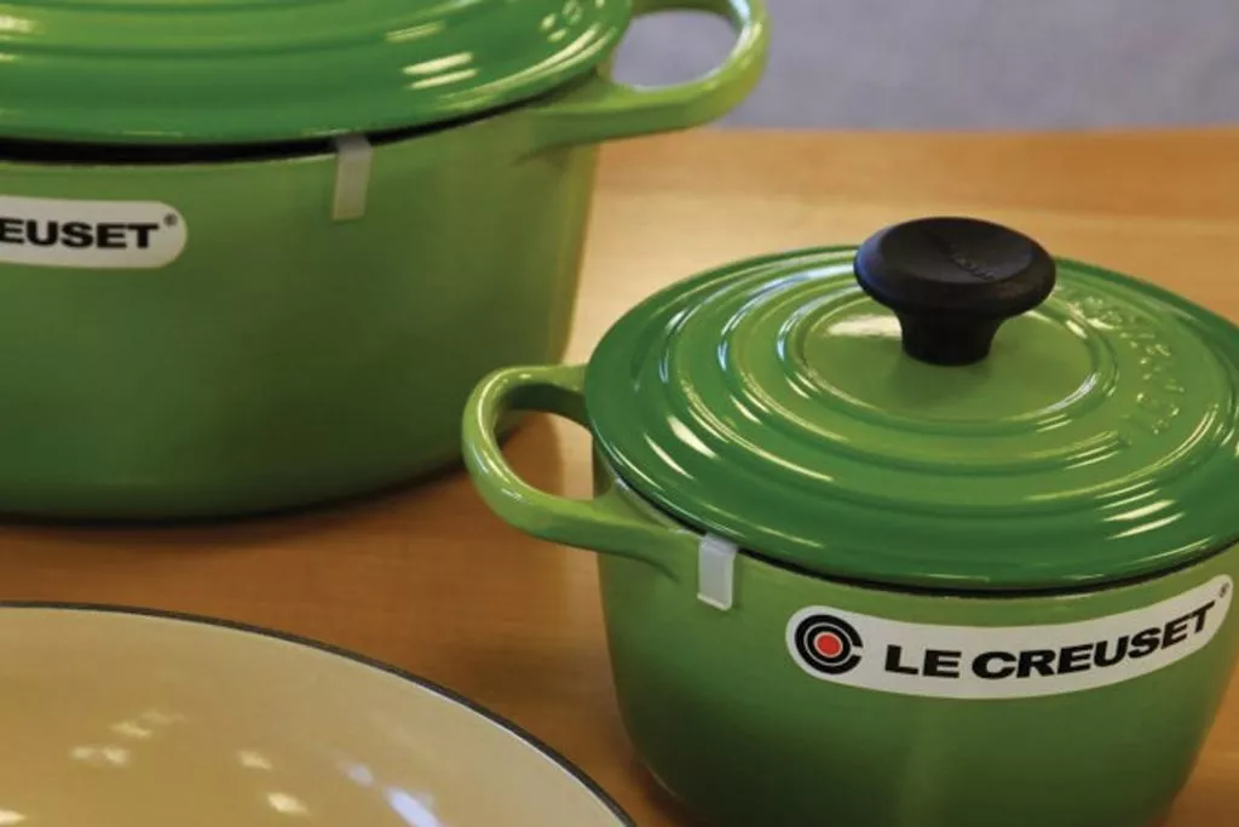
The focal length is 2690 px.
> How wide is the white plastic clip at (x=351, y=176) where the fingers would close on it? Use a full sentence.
The width across the white plastic clip at (x=351, y=176) works out to 0.4 in.
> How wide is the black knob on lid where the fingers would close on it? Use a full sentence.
The width across the black knob on lid works out to 1.8 in.
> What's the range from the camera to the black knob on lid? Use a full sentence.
The z-distance from the camera to the black knob on lid is 24.6 in.
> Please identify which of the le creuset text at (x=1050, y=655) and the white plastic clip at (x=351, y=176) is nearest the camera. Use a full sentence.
Of the le creuset text at (x=1050, y=655) and the white plastic clip at (x=351, y=176), the lower depth value goes to the le creuset text.
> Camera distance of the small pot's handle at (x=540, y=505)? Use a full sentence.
The photo places the small pot's handle at (x=540, y=505) at a depth of 24.9 in.
